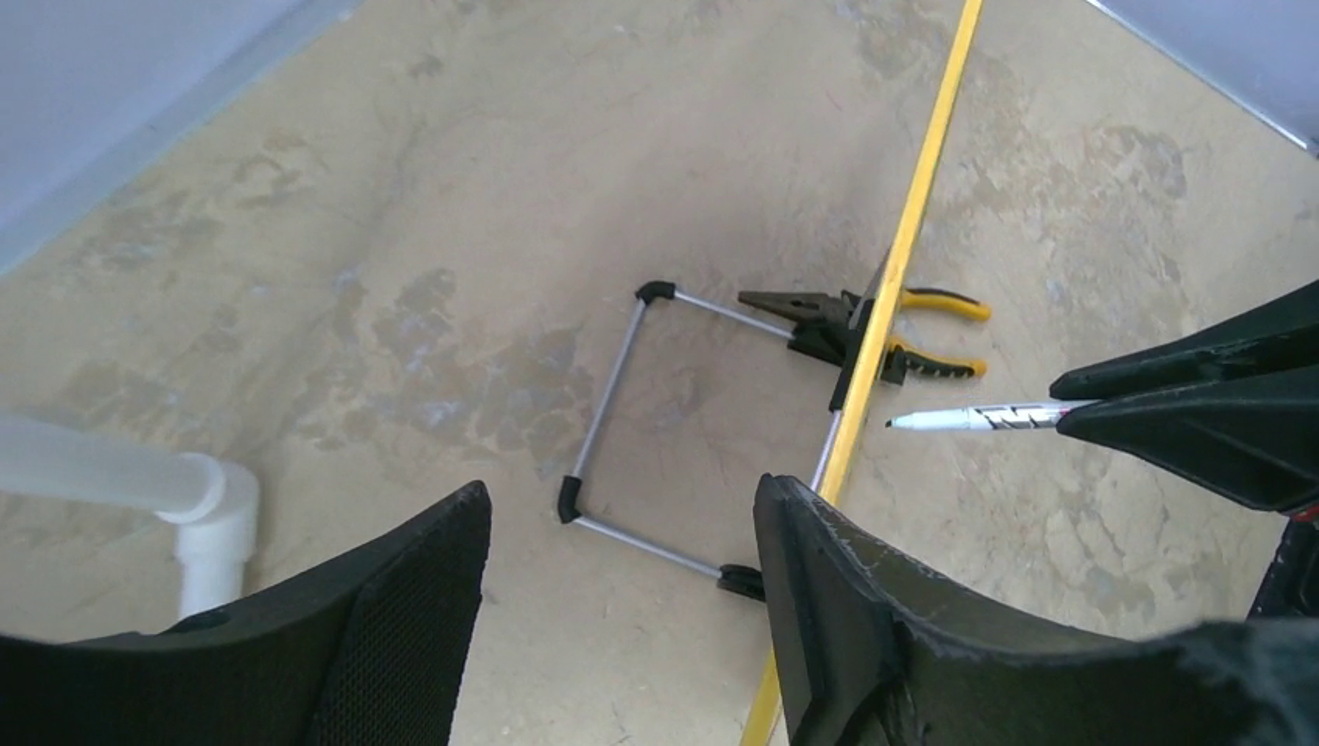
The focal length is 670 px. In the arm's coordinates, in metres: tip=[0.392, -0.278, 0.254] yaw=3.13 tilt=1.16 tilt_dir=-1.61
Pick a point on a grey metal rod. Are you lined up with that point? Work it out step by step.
Grey metal rod: at (584, 521)
Spot straight below the gripper: (618, 554)
Error right in the picture ≈ -0.019 m
Error up in the picture ≈ 0.017 m
Picture right, in the arm's axes = (cos(yaw), sin(yaw)) = (cos(3.13), sin(3.13)) = (-1.000, 0.012)
Picture up, in the arm's axes = (-sin(yaw), cos(yaw)) = (-0.012, -1.000)
Move = error right · picture right + error up · picture up = -0.019 · (-1.000, 0.012) + 0.017 · (-0.012, -1.000) = (0.019, -0.017) m
New position = tip + move = (0.392, -0.278) + (0.019, -0.017) = (0.411, -0.295) m
Length of the move = √(0.019² + (-0.017)²) = 0.025 m
Lined up (within 0.02 m)? 0.025 ≥ 0.02, so no
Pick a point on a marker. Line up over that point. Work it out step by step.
Marker: at (1032, 415)
Spot straight below the gripper: (618, 554)
Error right in the picture ≈ 0.157 m
Error up in the picture ≈ 0.044 m
Picture right, in the arm's axes = (cos(yaw), sin(yaw)) = (cos(3.13), sin(3.13)) = (-1.000, 0.012)
Picture up, in the arm's axes = (-sin(yaw), cos(yaw)) = (-0.012, -1.000)
Move = error right · picture right + error up · picture up = 0.157 · (-1.000, 0.012) + 0.044 · (-0.012, -1.000) = (-0.158, -0.042) m
New position = tip + move = (0.392, -0.278) + (-0.158, -0.042) = (0.234, -0.320) m
Length of the move = √((-0.158)² + (-0.042)²) = 0.163 m
Already lined up (within 0.02 m)? 0.163 ≥ 0.02, so no
